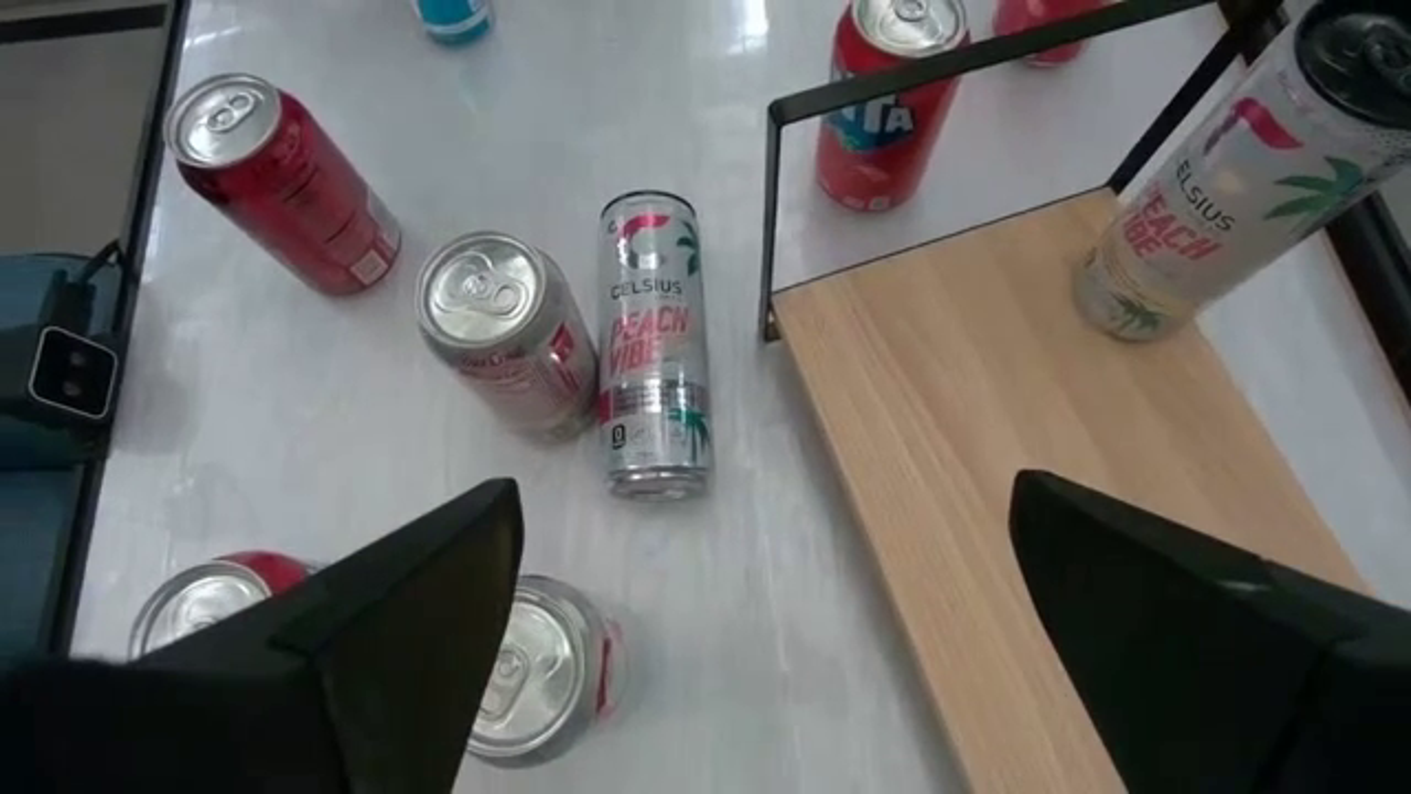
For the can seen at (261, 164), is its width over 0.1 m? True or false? False.
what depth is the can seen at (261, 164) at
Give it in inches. Somewhere near 12.9 in.
